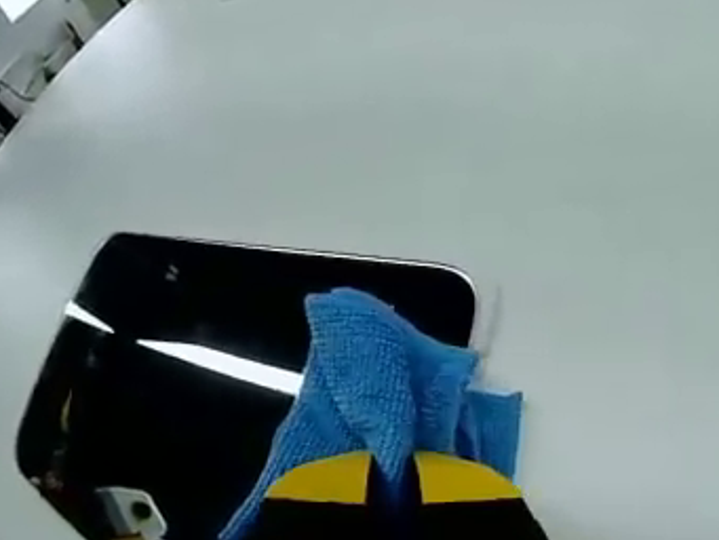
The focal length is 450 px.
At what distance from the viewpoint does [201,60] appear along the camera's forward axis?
364 millimetres

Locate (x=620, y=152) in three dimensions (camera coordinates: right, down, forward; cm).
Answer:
(11.4, -5.0, 16.5)

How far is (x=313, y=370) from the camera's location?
12.1 cm

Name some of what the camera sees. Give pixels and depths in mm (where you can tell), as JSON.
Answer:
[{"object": "blue cleaning cloth", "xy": [376, 376], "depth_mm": 111}, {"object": "white table", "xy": [682, 123], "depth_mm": 161}, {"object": "mirror", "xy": [197, 376]}]

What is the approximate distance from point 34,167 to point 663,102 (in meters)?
0.58

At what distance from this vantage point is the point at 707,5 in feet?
0.65

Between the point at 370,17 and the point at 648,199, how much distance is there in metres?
0.24

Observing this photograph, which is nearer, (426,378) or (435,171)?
(426,378)

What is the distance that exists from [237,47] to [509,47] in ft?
0.80

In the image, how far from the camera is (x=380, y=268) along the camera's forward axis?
168mm

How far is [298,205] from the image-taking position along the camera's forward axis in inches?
8.26

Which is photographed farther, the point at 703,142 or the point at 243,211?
the point at 243,211

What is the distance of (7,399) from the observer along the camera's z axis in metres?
0.22

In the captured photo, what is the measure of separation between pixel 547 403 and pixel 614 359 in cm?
2.7

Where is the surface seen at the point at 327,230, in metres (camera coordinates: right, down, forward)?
(-0.014, -0.017, 0.195)

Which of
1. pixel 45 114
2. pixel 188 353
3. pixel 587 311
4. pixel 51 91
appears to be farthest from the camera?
pixel 51 91

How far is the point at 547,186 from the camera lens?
0.555 ft

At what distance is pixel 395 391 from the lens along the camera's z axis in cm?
10.8
